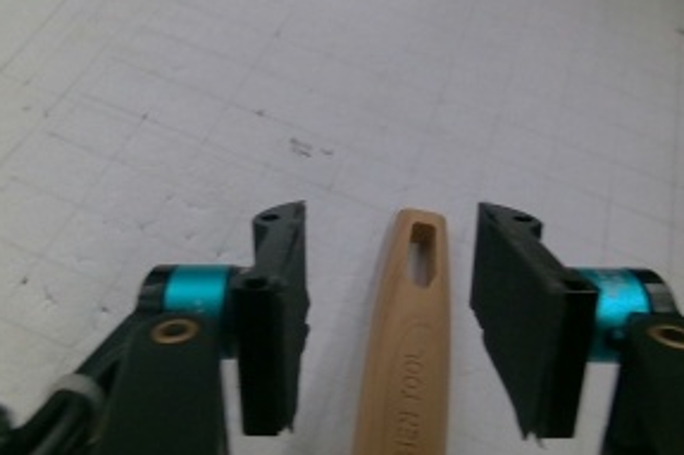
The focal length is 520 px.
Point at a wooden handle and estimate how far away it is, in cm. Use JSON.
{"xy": [399, 453], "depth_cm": 12.0}
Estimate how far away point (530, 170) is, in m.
0.190
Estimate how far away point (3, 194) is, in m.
0.159
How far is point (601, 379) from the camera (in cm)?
15.1
